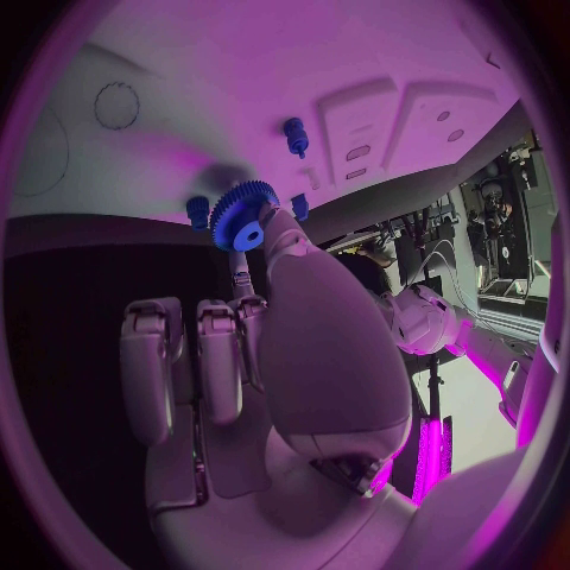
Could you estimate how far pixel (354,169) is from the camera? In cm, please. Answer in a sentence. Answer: Pixel (354,169) appears at a camera distance of 14.1 centimeters.
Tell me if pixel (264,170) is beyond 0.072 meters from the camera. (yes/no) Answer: Yes
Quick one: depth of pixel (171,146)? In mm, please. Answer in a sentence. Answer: Along the camera's viewing axis, pixel (171,146) is 70 millimeters out.
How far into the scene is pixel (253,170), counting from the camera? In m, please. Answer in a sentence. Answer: In this image, the depth of pixel (253,170) is roughly 0.123 meters.
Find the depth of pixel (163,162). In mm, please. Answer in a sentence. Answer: The camera is separated from pixel (163,162) by 76 millimeters.
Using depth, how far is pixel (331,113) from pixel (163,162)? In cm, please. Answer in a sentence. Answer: The real-world distance between pixel (331,113) and pixel (163,162) is approximately 11.0 centimeters.
